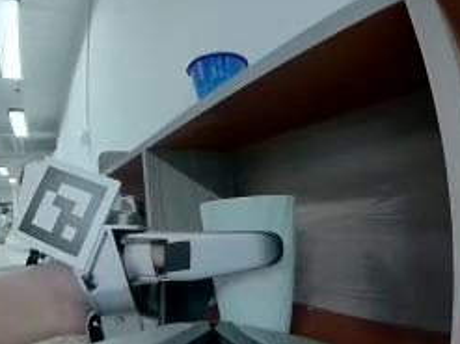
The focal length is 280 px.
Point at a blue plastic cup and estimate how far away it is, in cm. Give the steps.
Position in the image: (215, 73)
Opposite edges: (192, 83), (235, 54)
Apparent size = √((235 − 192)² + (83 − 54)²) = 52 px
True size ≈ 5.7 cm
Depth = focal length × true size ÷ apparent size = 280 × 5.7 ÷ 52 = 30.7 cm
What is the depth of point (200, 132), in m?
0.295
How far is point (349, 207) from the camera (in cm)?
25.9
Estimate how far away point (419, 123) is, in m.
0.200
